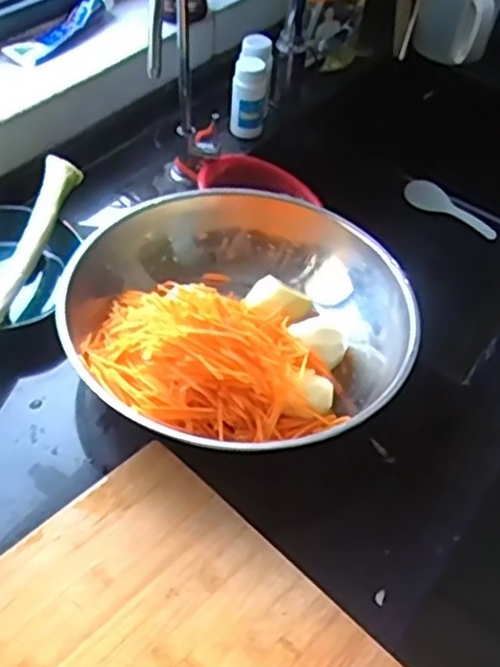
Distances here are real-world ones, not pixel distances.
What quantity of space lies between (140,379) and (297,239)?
227 mm

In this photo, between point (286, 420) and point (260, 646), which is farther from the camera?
point (286, 420)

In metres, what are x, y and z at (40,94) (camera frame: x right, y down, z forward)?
(-0.231, -0.262, 0.786)

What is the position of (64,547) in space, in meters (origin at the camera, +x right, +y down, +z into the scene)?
(-0.136, 0.157, 0.503)

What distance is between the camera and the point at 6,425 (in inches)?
23.70

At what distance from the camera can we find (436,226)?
3.850ft

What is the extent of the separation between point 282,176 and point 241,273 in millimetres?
222

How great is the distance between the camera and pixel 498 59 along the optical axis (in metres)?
1.163

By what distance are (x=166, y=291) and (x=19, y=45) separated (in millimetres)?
420

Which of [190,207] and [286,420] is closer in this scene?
[286,420]

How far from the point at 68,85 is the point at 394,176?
0.593 meters

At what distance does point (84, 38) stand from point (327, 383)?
21.89 inches

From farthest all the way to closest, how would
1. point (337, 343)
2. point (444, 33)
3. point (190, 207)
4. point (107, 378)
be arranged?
1. point (444, 33)
2. point (190, 207)
3. point (337, 343)
4. point (107, 378)

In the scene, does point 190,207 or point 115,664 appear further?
point 190,207

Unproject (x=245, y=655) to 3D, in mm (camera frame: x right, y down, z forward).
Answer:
(-3, 217, 460)

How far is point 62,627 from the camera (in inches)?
18.21

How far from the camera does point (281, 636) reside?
468 mm

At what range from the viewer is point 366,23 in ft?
3.624

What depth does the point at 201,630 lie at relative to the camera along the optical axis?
1.539 ft

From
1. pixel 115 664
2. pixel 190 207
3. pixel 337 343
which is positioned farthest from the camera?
pixel 190 207

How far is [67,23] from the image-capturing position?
34.17 inches

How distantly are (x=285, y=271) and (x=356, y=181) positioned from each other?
0.500 meters

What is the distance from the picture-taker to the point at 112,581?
1.596ft
